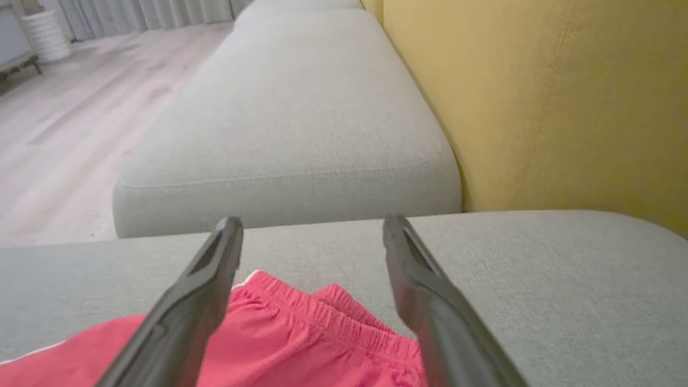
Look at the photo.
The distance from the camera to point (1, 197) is 1104 mm.
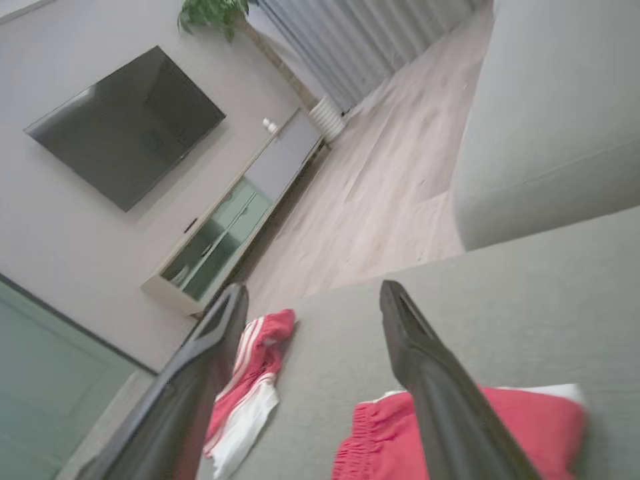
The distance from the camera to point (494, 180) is 506 mm.
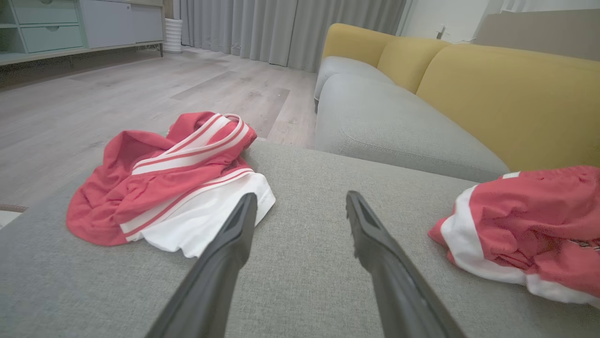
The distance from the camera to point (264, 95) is 2011 mm.
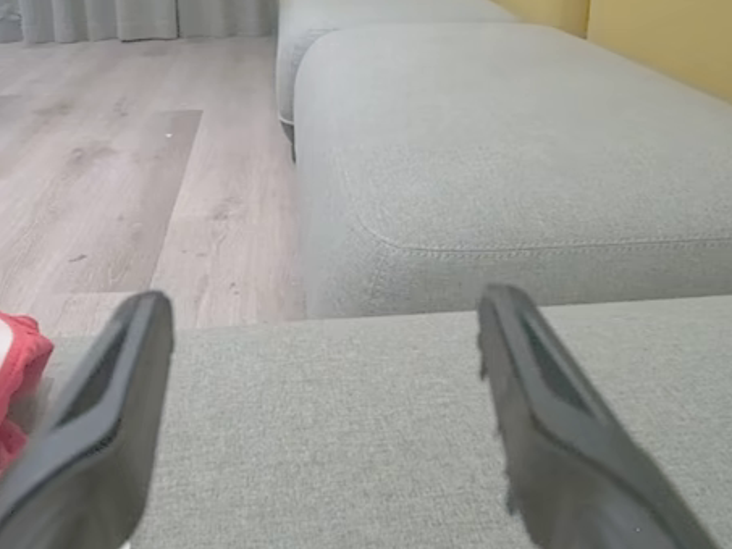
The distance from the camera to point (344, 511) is 317 mm.
